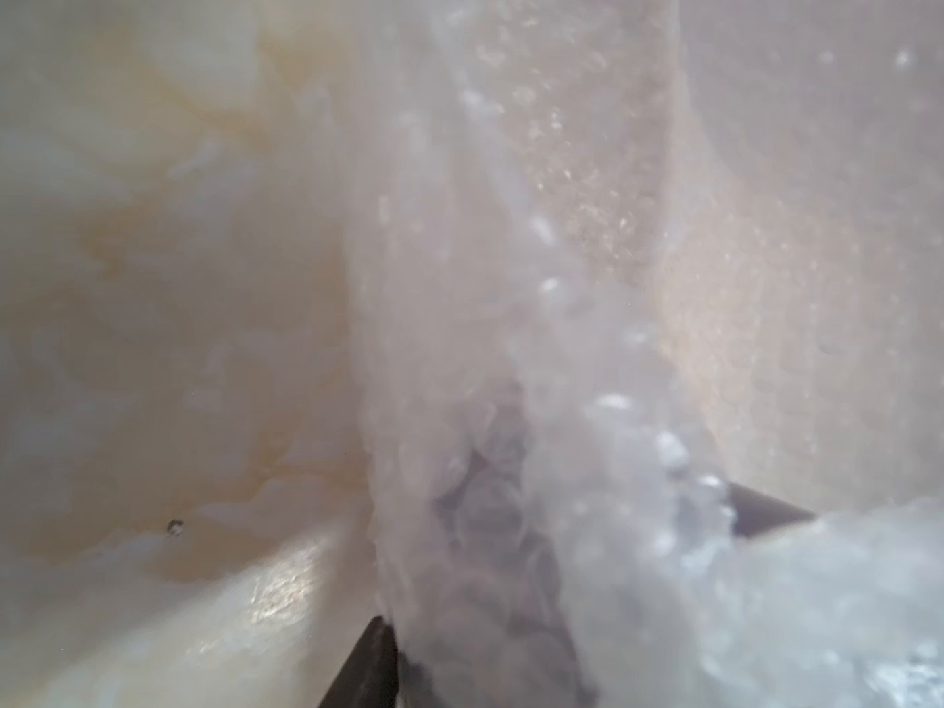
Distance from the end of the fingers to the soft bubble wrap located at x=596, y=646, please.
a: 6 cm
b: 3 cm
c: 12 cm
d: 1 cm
b
